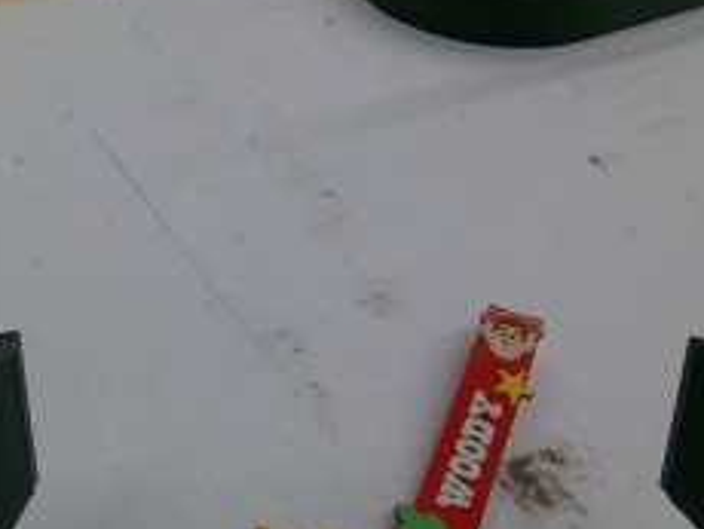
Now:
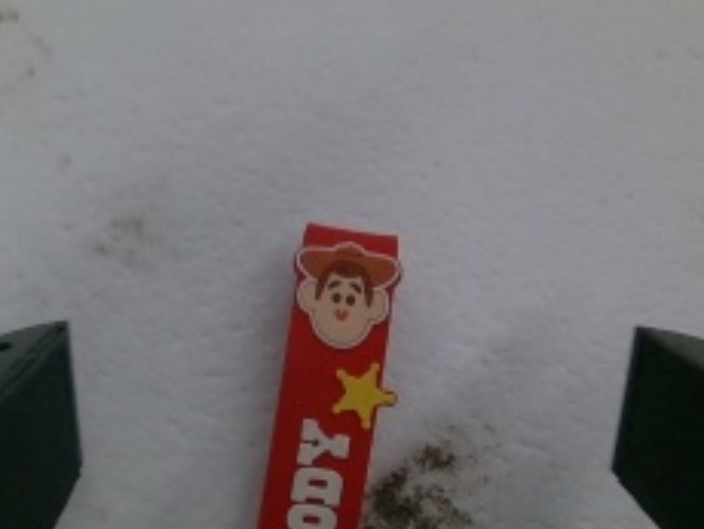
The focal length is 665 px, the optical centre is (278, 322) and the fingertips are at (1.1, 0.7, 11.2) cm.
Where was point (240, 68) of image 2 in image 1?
[455, 241]
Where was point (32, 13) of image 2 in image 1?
[343, 195]
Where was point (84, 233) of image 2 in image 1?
[353, 294]
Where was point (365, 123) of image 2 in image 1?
[525, 280]
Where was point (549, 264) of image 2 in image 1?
[638, 374]
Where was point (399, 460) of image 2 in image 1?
[528, 451]
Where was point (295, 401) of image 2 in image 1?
[471, 382]
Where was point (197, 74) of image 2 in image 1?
[430, 239]
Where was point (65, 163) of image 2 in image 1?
[348, 261]
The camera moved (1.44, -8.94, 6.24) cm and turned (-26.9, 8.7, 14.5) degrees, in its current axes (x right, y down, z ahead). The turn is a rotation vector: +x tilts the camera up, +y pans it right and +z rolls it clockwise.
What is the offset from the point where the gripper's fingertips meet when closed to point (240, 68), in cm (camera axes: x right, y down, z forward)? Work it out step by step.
Same point in image 1: (455, 241)
Lens distortion: small
With the camera's turn undone = (455, 241) rotated by (26.9, -8.7, -14.5) degrees = (300, -153)
Parallax in y = -153 − 68 = -221 px
Pixels from centre = -153 − 322 = -475 px
Depth = (focal length × move down − pixels from centre × move ahead) ÷ parallax = (665 × (-8.94) − (-475) × 6.24) ÷ (-221) = (-5945.1 − (-2964)) ÷ (-221) = -2981.1 ÷ (-221) = 13.5 cm
Right of the camera = (x − centre x) × depth ÷ focal length = (240 − 278) × 13.5 ÷ 665 = -0.8 cm
Down from the camera = (y − centre y) × depth ÷ focal length = (68 − 322) × 13.5 ÷ 665 = -5.2 cm
Offset = (right, down, depth) − fingertips = (-0.8, -5.2, 13.5) − (1.1, 0.7, 11.2) = (-1.9, -5.9, 2.3) cm
Between the fingers? no
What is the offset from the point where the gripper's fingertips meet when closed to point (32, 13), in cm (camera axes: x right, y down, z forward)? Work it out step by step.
Same point in image 1: (343, 195)
Lens distortion: small
With the camera's turn undone = (343, 195) rotated by (26.9, -8.7, -14.5) degrees = (155, -191)
Parallax in y = -191 − 13 = -204 px
Pixels from centre = -191 − 322 = -513 px
Depth = (focal length × move down − pixels from centre × move ahead) ÷ parallax = (665 × (-8.94) − (-513) × 6.24) ÷ (-204) = (-5945.1 − (-3201.12)) ÷ (-204) = -2743.98 ÷ (-204) = 13.5 cm
Right of the camera = (x − centre x) × depth ÷ focal length = (32 − 278) × 13.5 ÷ 665 = -5.0 cm
Down from the camera = (y − centre y) × depth ÷ focal length = (13 − 322) × 13.5 ÷ 665 = -6.3 cm
Offset = (right, down, depth) − fingertips = (-5.0, -6.3, 13.5) − (1.1, 0.7, 11.2) = (-6.1, -7.0, 2.3) cm
Between the fingers? no
